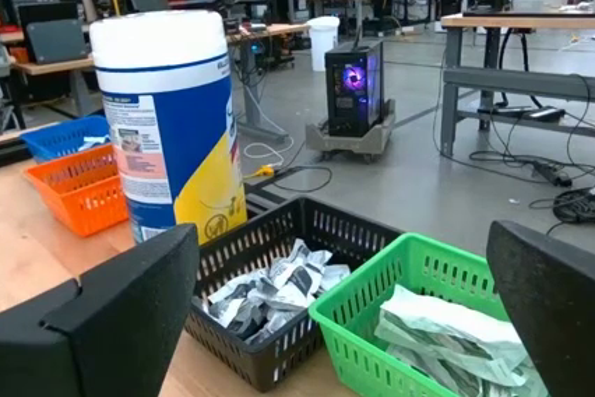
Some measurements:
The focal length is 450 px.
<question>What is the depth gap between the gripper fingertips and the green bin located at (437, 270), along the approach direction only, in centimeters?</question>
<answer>approximately 17.3 cm</answer>
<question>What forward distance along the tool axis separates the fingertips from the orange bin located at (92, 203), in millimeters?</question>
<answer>approximately 306 mm</answer>
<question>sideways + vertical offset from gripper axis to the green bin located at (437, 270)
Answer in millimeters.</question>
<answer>86 mm right / 127 mm down</answer>
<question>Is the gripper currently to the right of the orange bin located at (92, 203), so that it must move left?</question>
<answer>yes</answer>
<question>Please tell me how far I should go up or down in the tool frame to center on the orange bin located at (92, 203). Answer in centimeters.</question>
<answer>14.0 cm down</answer>
